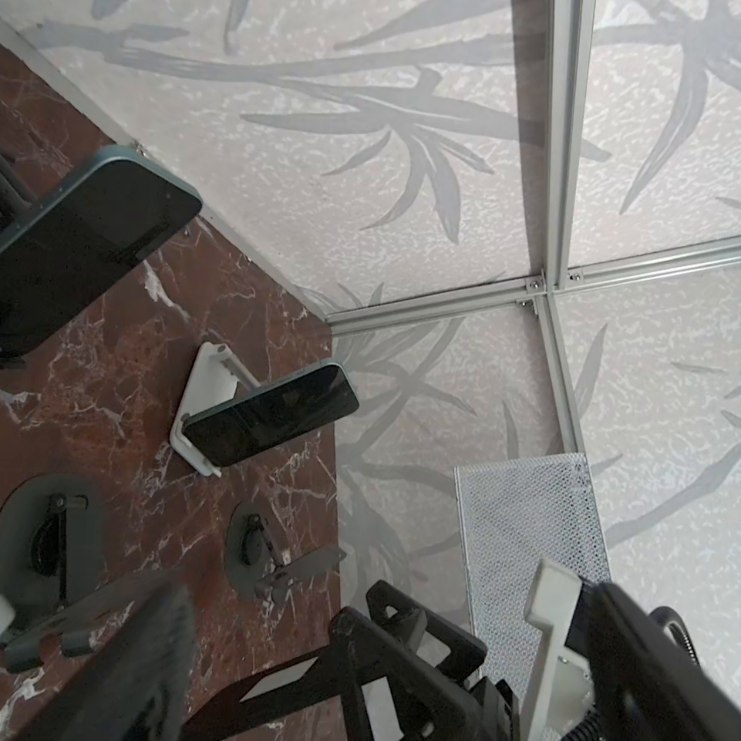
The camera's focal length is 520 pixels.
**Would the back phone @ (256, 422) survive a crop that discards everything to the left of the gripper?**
no

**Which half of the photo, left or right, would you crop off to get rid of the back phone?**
left

